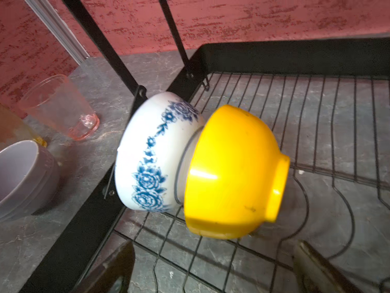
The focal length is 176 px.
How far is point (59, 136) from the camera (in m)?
0.375
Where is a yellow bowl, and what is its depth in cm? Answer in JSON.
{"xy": [231, 173], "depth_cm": 11.1}
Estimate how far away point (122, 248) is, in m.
0.088
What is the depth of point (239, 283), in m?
0.167
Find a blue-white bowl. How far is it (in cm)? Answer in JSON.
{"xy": [148, 159], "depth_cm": 13.2}
